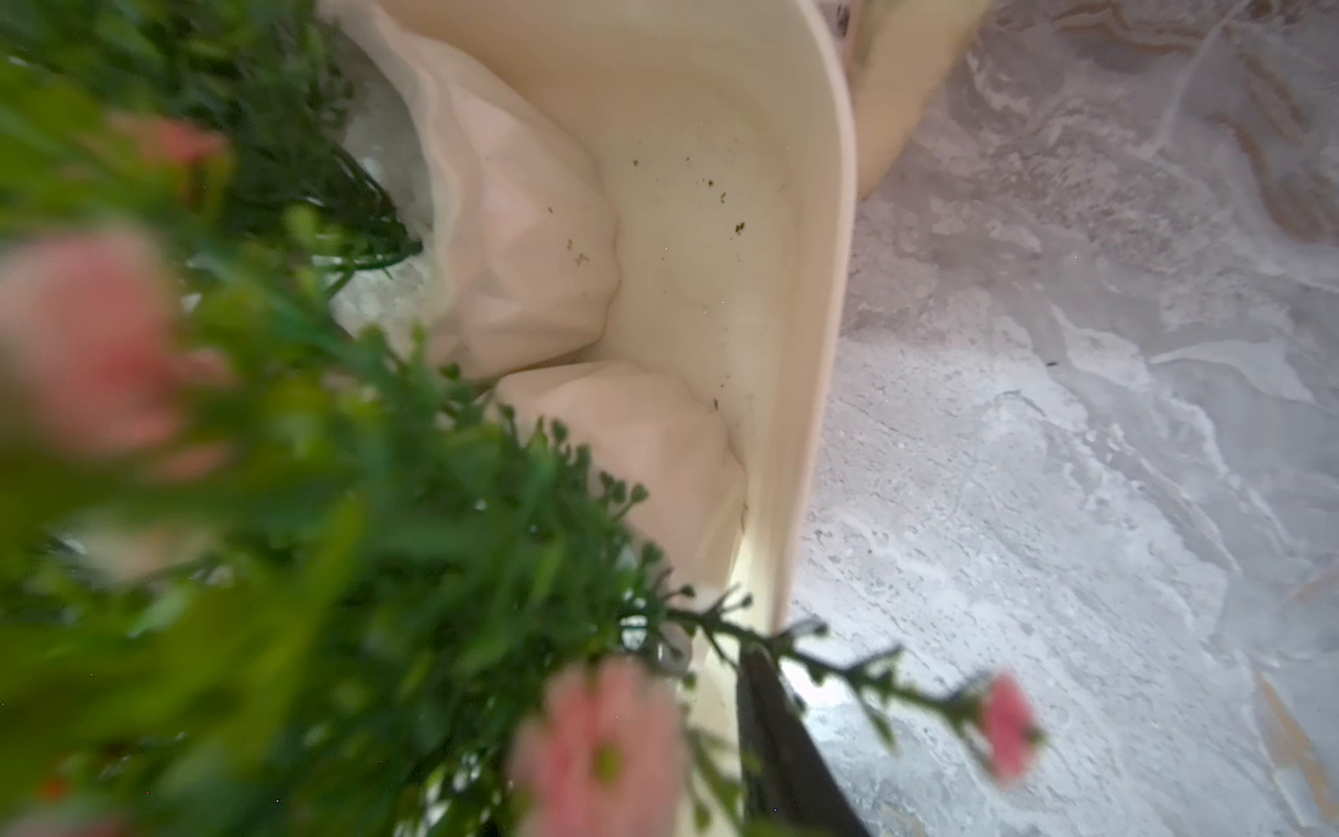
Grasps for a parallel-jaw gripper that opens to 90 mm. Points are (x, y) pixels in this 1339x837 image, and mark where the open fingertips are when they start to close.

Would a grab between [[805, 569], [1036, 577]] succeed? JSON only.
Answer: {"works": false, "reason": "misses"}

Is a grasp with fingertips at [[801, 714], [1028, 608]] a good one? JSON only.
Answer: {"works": true}

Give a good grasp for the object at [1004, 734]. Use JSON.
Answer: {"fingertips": [[800, 683], [1038, 682]]}

